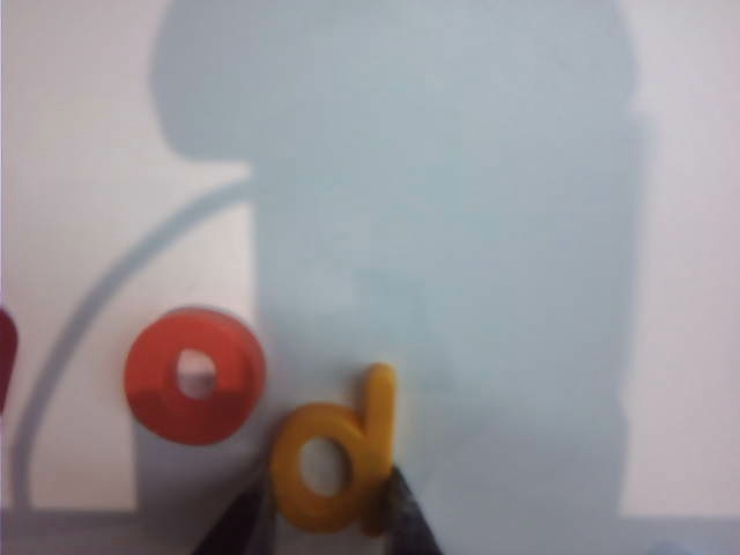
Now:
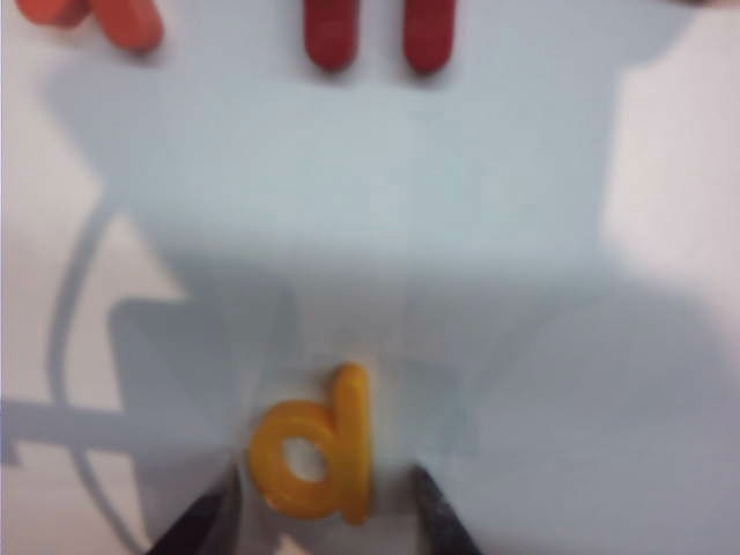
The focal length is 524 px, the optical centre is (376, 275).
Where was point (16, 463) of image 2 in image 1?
out of view
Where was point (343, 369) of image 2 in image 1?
moved
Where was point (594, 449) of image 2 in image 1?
out of view
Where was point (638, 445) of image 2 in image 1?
out of view
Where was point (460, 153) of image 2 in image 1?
out of view
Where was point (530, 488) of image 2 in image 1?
out of view
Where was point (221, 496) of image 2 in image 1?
on the gripper
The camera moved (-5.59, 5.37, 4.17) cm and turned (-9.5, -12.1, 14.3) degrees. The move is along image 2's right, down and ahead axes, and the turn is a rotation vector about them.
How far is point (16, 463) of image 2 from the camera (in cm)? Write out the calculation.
Same point in image 1: out of view, so can't triangulate
Estimated depth ≈ 11.7 cm
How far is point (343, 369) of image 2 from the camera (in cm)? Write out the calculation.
Same point in image 1: it moved, so can't triangulate
Estimated depth ≈ 9.5 cm
